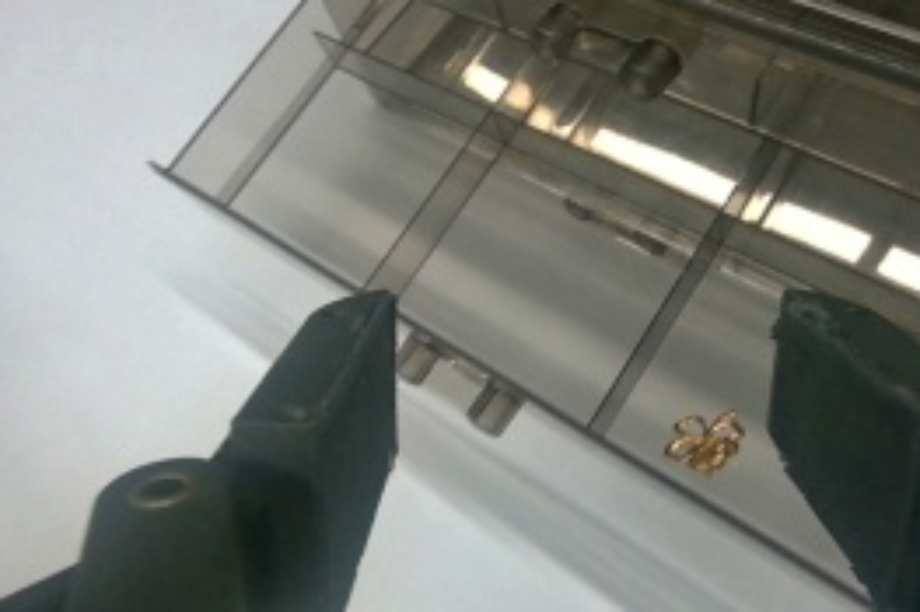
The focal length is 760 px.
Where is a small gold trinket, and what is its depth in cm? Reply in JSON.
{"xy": [704, 442], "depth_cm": 18.2}
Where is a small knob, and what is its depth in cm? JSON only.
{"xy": [648, 61], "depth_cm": 16.7}
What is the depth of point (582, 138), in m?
0.218
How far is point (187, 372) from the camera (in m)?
0.258
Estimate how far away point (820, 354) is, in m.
0.085
